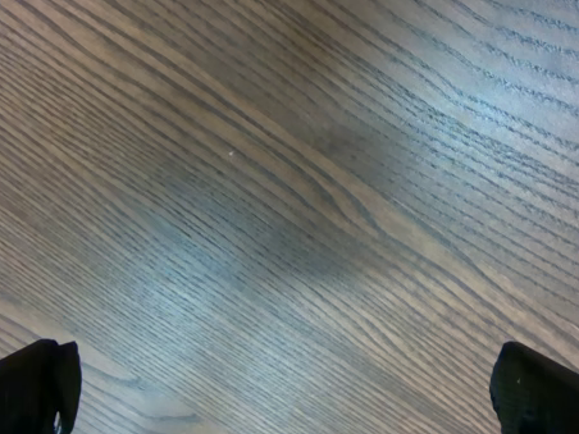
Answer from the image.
**Question:** Find the distance between point (383, 71) and the camera.
**Answer:** approx. 169 mm

**Question:** Find the distance between point (22, 224) and the camera.
**Answer:** approx. 207 mm

**Question:** Find the distance between point (208, 292) and the camera.
**Answer:** approx. 208 mm

**Question:** Find the distance between point (69, 378) and the camera.
**Answer:** approx. 92 mm

**Question:** Find the distance between point (172, 350) and the camera.
**Answer:** approx. 222 mm

**Question:** Find the distance between point (76, 266) and the camera.
**Answer:** approx. 211 mm

